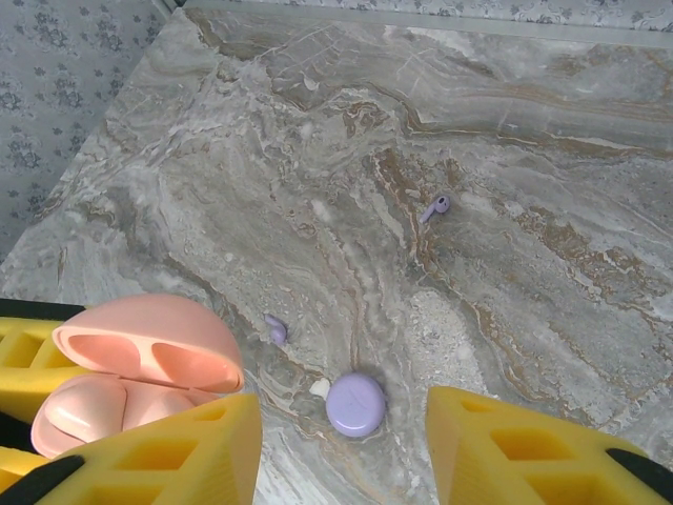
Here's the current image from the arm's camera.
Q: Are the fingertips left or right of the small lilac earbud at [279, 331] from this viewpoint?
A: right
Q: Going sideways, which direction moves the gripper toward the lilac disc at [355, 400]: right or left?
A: right
